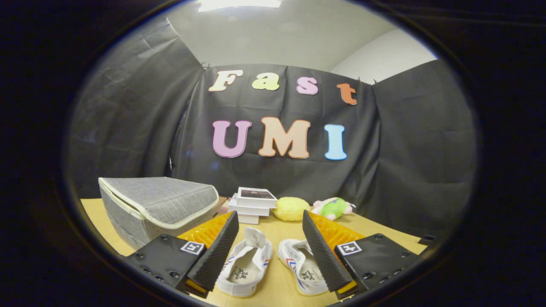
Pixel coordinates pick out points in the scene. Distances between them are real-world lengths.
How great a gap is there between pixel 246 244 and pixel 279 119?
3.216ft

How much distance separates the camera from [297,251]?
10.00 inches

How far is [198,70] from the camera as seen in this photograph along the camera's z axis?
98.1 centimetres

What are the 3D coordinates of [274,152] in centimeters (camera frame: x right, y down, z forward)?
(-1.6, -5.7, 103.8)

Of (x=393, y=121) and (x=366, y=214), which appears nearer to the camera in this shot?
(x=393, y=121)

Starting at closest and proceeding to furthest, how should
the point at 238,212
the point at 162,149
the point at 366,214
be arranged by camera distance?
the point at 238,212 < the point at 162,149 < the point at 366,214

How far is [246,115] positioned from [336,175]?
2.927ft

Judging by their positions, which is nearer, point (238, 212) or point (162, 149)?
point (238, 212)

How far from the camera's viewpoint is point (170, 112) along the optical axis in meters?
0.800

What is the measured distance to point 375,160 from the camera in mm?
1033

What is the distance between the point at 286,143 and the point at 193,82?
44.30 inches

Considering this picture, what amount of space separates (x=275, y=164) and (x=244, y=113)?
1.742ft

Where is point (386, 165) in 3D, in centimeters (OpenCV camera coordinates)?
(94.5, 6.5, 92.2)

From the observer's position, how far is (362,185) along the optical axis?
1.003m

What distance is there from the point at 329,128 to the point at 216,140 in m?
0.911

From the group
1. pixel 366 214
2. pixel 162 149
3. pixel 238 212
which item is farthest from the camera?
pixel 366 214

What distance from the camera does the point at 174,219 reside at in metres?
0.181

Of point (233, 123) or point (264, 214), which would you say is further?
point (233, 123)

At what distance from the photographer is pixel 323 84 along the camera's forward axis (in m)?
1.100

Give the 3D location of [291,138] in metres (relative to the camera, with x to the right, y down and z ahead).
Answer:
(0.120, -0.181, 1.051)

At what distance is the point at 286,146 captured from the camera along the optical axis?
1.046 meters

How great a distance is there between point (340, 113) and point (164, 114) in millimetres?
1444

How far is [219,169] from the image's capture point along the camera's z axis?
1005 millimetres
